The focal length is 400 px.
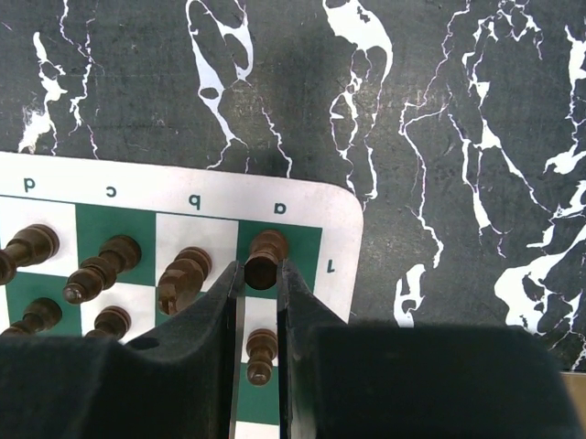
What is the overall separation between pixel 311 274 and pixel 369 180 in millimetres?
50

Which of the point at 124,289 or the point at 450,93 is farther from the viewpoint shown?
the point at 124,289

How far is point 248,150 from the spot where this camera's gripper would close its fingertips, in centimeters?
5.2

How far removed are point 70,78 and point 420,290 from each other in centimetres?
17.8

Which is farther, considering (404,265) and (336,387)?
(404,265)

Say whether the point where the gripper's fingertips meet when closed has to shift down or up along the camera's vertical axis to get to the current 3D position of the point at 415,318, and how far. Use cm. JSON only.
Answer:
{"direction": "down", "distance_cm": 2.8}

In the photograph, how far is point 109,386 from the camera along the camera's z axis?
35 millimetres

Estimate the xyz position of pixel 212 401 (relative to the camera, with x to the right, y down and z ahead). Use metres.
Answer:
(-0.014, 0.032, 0.069)

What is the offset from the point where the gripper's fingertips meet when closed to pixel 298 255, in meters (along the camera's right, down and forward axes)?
(0.014, -0.003, 0.031)

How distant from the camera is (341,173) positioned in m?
0.170

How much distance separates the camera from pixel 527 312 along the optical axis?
7.36 inches

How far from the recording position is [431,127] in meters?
0.164

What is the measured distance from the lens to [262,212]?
17.4cm

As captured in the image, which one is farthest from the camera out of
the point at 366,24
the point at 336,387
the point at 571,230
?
the point at 571,230

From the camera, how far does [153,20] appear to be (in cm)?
15.4

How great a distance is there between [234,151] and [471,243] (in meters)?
0.111

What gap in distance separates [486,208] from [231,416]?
13.6cm

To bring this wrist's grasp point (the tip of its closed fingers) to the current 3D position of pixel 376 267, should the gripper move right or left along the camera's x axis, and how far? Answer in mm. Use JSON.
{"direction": "right", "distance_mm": 50}

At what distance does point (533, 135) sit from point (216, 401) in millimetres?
160

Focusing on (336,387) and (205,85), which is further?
(205,85)

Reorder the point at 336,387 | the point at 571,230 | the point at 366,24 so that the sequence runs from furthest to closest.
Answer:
1. the point at 571,230
2. the point at 366,24
3. the point at 336,387

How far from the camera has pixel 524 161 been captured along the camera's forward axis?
16.8cm

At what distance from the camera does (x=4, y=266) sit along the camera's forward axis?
150mm

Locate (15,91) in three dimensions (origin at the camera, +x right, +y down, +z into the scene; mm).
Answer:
(-117, -54, 162)

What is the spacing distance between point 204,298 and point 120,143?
97 mm

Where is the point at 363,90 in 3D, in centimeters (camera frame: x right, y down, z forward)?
(2.8, -5.2, 16.0)

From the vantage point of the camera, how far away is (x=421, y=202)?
173 millimetres
